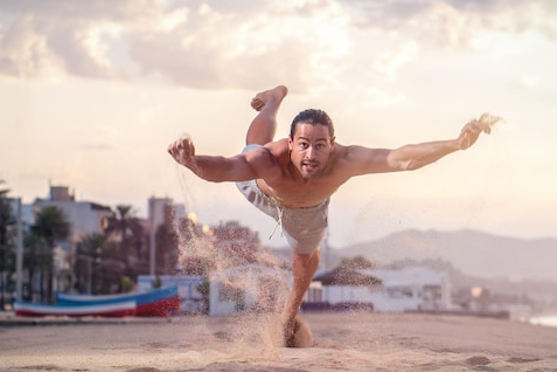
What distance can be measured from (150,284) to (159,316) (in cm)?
2707

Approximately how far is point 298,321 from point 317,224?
1.89m

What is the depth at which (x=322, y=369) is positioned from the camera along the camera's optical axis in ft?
26.5

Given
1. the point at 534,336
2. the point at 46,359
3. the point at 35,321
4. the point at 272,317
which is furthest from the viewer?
the point at 35,321

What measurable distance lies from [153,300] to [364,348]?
31.5 m

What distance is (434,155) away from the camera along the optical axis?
8027mm

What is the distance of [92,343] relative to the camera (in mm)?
15902

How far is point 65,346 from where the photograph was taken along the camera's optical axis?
1452 cm

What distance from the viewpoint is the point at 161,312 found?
44.1 m

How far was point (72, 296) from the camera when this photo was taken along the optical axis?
44.9m

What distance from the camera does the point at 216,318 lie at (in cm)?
4165

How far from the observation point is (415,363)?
9421mm

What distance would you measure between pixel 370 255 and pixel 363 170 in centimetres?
386

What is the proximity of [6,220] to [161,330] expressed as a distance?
2274 inches

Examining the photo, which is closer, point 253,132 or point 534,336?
point 253,132

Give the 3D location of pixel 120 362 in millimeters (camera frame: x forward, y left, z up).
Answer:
(9821, 1618, -1805)

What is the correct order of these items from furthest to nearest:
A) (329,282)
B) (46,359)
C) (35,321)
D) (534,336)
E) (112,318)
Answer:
(329,282)
(112,318)
(35,321)
(534,336)
(46,359)

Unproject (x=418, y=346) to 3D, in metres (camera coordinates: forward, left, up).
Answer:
(13.63, -2.02, -2.31)

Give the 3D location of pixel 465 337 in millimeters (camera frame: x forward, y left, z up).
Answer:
(19435, -3841, -3109)

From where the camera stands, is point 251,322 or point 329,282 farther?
point 329,282

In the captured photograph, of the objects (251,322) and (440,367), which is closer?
(440,367)

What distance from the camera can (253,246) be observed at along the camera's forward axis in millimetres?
15407

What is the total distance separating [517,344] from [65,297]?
103ft
